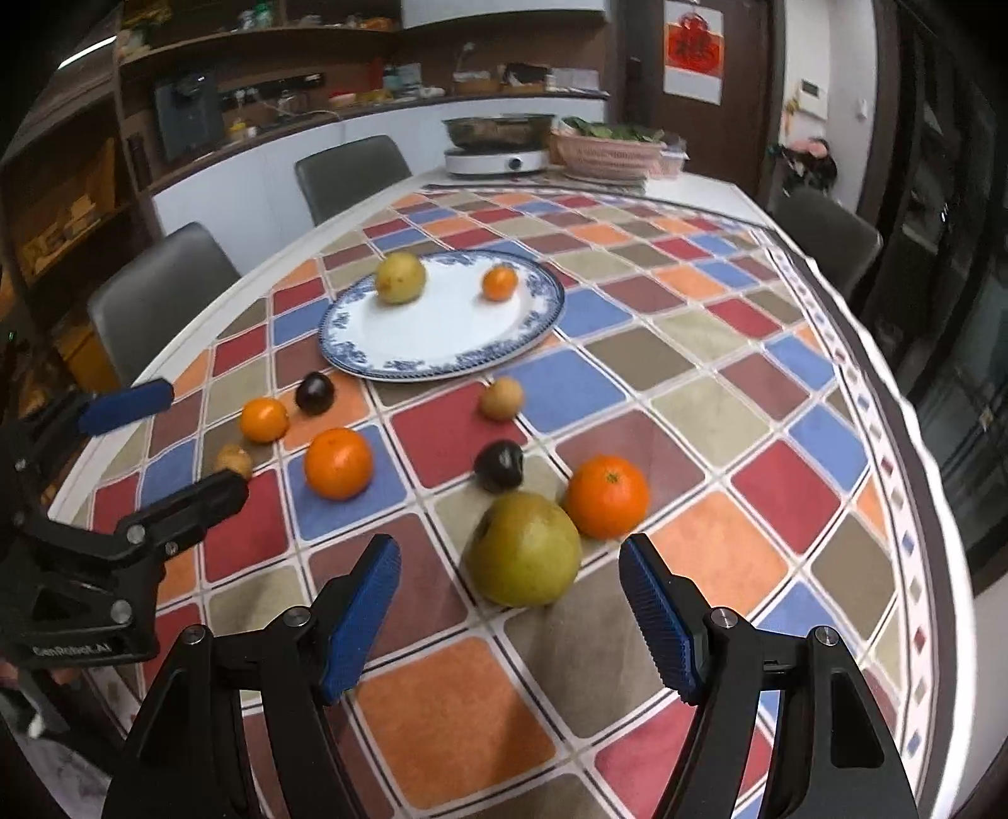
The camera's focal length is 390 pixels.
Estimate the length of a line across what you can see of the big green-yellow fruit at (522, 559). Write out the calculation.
Actual size: about 4.6 cm
Edge pixels: (502, 604), (549, 500)
Apparent size = sqrt((549 - 502)^2 + (604 - 500)^2) = 114 px
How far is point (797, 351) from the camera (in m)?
0.289
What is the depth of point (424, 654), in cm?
15.0
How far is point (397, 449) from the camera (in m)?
0.229
